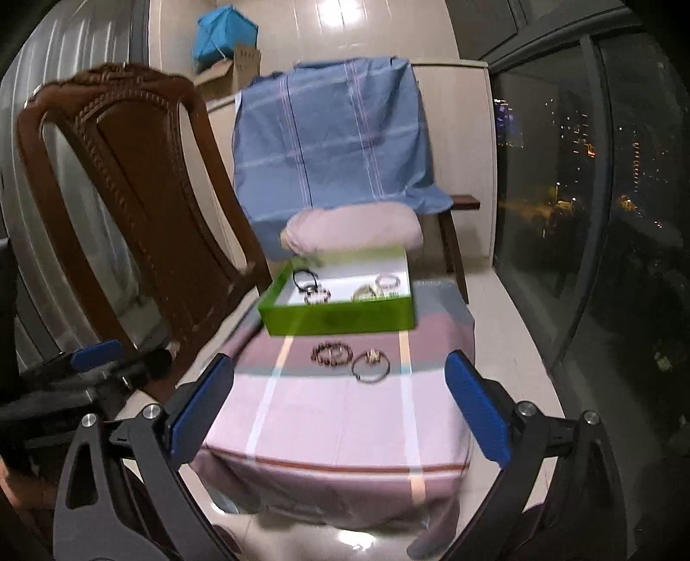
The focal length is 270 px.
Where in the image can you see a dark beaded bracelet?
(317, 296)

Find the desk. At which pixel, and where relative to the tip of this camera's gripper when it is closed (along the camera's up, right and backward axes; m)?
[336, 414], offset (-0.144, -0.009, -0.196)

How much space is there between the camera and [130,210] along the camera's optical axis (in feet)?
0.948

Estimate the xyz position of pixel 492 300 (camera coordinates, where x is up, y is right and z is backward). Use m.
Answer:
(-0.095, 0.708, -1.109)

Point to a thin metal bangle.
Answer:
(371,367)

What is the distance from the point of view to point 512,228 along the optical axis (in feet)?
3.544

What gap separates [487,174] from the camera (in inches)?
42.92

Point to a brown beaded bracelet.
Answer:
[332,353]

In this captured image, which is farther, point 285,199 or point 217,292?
point 285,199

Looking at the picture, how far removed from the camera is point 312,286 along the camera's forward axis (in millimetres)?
621

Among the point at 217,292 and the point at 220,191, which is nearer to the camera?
the point at 217,292

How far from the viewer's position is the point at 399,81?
0.924 meters

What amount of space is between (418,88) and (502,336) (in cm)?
114.3

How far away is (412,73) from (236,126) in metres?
0.881

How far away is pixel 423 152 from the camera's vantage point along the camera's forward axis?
3.492 ft

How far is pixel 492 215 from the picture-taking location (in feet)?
3.913

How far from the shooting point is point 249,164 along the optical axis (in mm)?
1161

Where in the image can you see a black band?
(305,277)

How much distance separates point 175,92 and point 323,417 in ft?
2.126

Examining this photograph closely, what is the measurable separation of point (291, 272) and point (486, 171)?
1077 millimetres

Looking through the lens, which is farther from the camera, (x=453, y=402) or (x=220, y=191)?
(x=220, y=191)

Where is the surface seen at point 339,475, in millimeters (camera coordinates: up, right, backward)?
(-225, -4, -245)
